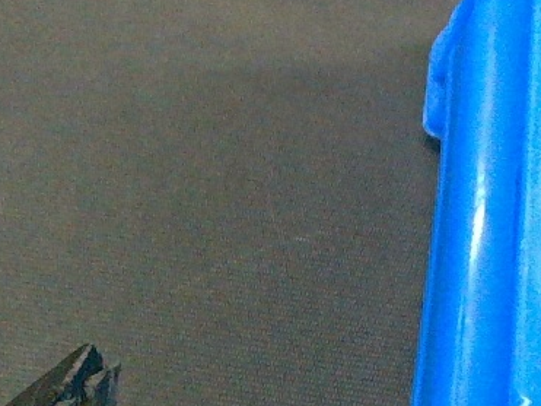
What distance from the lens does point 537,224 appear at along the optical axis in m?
0.090

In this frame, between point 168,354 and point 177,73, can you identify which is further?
point 177,73

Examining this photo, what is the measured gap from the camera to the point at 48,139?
28.8 cm

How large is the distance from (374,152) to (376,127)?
0.046 ft

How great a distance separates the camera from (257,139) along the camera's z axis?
0.925ft

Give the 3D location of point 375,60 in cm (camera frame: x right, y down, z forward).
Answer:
(5.4, -7.2, 30.1)

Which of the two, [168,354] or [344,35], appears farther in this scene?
[344,35]

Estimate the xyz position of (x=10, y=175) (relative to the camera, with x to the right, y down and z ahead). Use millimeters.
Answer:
(-119, -12, 279)

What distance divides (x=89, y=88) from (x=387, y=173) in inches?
5.97

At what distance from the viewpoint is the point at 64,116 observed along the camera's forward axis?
29.3cm

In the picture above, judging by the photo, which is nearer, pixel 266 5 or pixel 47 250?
pixel 47 250

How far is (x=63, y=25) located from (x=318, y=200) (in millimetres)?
166

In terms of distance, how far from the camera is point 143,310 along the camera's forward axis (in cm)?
24.9

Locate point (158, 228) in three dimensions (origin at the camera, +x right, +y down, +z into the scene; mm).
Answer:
(-49, 12, 265)

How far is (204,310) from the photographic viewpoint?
24.8 centimetres

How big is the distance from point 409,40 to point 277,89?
0.246 ft

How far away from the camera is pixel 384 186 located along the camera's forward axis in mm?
269

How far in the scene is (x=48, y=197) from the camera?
27.4 cm

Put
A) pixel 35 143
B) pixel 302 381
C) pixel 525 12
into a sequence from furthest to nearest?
pixel 35 143
pixel 302 381
pixel 525 12

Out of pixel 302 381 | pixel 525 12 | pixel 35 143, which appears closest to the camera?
pixel 525 12

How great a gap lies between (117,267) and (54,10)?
0.152 m

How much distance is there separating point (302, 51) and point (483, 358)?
23.2cm

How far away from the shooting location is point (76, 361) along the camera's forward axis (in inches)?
3.62
